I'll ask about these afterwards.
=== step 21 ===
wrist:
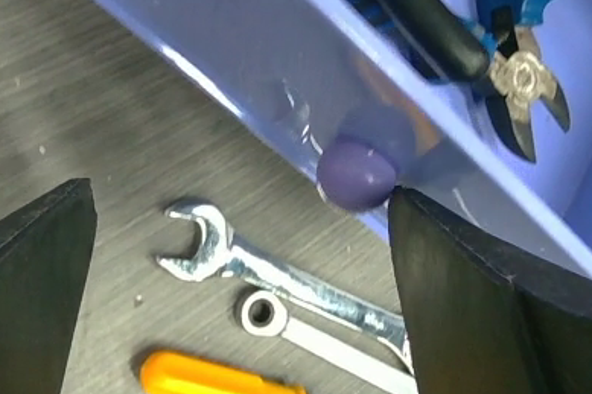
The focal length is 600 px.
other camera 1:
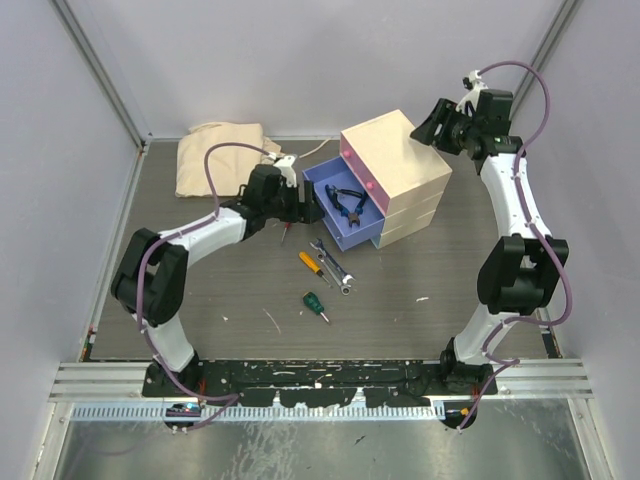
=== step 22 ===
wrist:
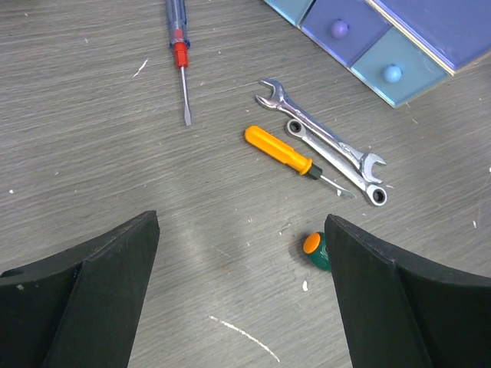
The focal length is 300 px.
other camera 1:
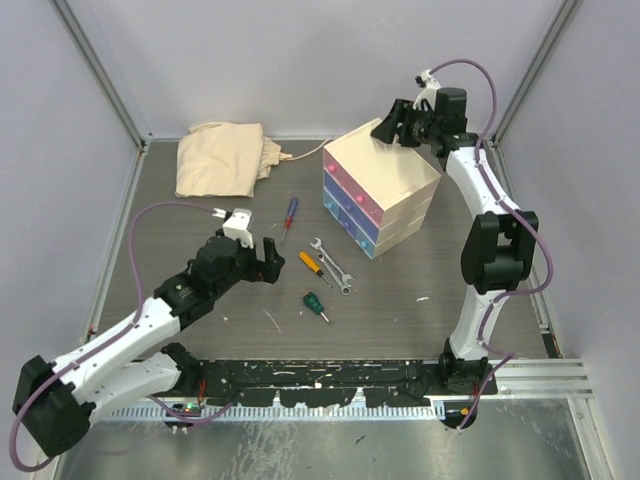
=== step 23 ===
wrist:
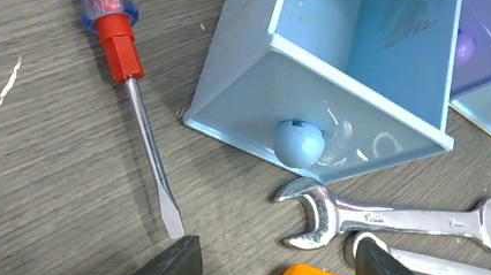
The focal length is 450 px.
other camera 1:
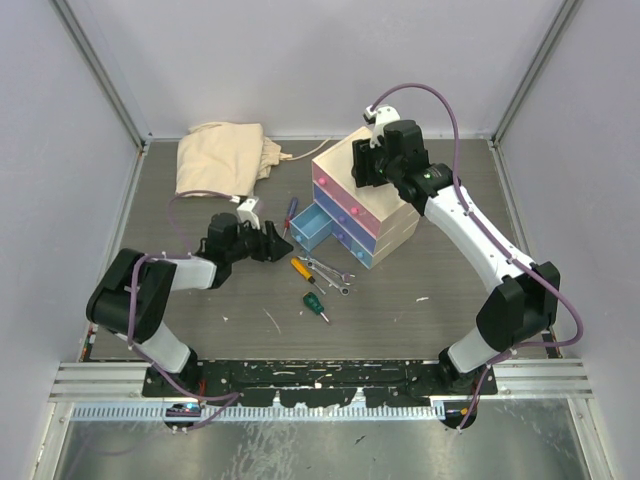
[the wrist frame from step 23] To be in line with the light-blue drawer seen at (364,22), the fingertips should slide 4.3 centimeters to the right.
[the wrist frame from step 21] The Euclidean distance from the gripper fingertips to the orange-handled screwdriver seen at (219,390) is 12.4 centimeters.
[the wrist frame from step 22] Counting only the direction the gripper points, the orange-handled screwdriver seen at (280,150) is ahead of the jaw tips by 13.6 centimeters.
